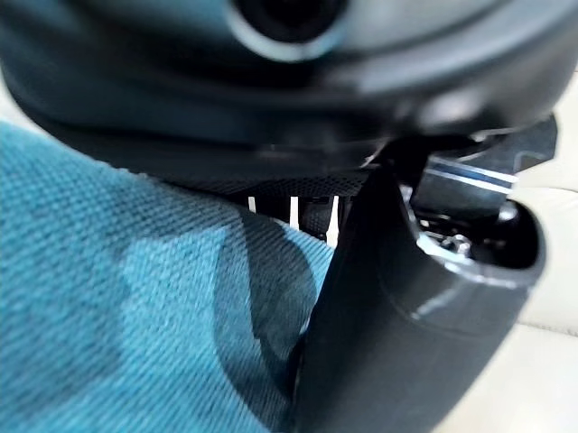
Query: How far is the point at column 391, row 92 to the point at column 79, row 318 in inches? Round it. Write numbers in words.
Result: Three inches
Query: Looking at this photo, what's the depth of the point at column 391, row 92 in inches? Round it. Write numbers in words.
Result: Two inches
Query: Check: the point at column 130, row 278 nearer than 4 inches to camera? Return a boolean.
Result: True
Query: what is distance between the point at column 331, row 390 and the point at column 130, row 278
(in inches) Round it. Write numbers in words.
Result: Two inches
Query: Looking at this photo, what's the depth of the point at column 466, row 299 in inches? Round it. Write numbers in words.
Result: Two inches
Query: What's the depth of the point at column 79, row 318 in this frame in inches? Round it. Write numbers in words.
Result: Two inches
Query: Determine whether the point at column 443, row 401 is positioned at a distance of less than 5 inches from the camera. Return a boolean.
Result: True
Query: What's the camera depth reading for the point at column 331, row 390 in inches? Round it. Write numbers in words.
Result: Three inches
